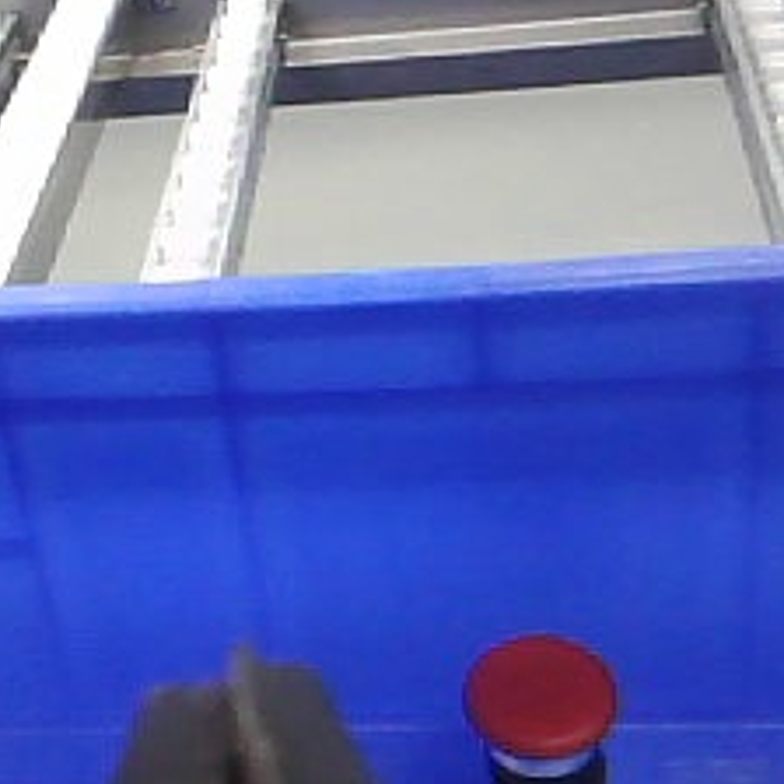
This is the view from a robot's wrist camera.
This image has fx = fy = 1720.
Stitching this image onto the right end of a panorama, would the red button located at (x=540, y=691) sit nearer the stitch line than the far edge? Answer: no
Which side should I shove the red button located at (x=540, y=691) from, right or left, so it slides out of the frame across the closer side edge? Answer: left
